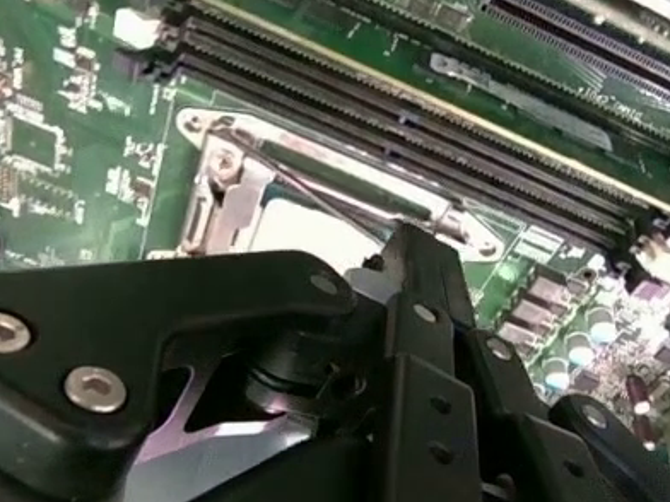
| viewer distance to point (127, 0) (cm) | 18.1 |
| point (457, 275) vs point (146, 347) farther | point (457, 275) |
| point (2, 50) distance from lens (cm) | 19.9 |
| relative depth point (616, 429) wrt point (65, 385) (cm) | 4.6 |
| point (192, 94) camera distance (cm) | 19.6 |
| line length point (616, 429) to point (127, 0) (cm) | 15.5 |
